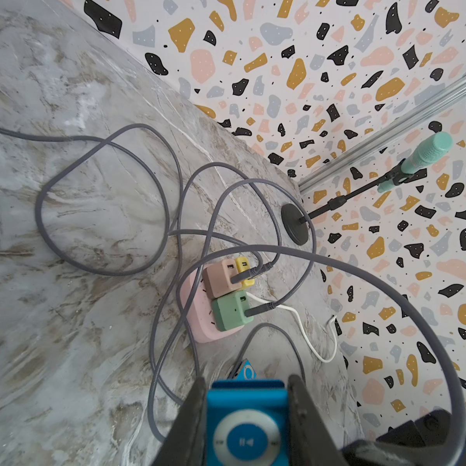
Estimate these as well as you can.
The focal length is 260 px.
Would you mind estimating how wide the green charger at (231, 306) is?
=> Roughly 5.0 centimetres
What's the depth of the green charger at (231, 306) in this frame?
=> Roughly 33.0 centimetres
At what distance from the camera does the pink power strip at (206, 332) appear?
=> Roughly 33.3 centimetres
